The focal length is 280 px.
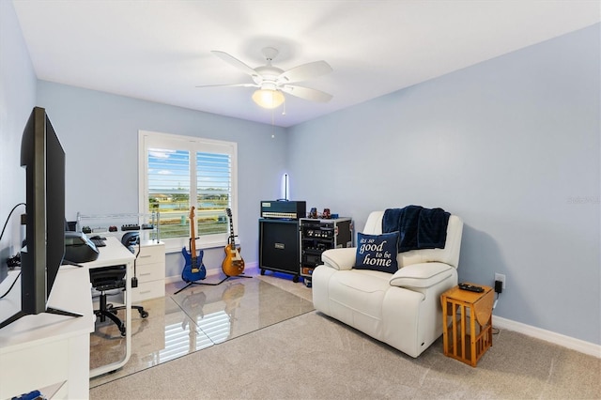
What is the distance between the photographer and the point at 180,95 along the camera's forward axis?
10.9 ft

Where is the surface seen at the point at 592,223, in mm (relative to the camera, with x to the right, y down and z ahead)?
(2129, 168, 2027)

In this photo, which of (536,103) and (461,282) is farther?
(461,282)

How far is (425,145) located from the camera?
2.97m

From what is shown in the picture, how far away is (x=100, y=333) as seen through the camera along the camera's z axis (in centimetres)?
235

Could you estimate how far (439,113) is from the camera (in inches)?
112

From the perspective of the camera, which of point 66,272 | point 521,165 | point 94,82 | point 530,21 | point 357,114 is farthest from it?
point 357,114

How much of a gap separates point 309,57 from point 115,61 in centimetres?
174

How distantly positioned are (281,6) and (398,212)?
2.07 meters

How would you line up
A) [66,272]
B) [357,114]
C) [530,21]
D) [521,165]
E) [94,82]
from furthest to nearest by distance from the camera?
[357,114] > [94,82] > [521,165] > [530,21] > [66,272]

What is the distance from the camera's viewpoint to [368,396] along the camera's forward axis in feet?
5.37

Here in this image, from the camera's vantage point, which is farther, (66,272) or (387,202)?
(387,202)

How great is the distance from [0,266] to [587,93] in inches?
154

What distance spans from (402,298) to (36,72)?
12.8ft

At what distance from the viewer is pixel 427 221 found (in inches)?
103

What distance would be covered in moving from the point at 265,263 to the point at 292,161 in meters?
1.78

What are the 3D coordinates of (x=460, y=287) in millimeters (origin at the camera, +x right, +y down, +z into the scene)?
(1269, 696, 2201)

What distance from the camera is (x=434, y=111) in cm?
289

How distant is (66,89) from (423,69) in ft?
12.3

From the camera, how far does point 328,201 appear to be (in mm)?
4133

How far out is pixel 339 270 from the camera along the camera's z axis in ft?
8.64

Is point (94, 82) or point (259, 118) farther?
point (259, 118)

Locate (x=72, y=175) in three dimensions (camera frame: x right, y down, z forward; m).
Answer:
(-2.53, -0.28, 3.08)
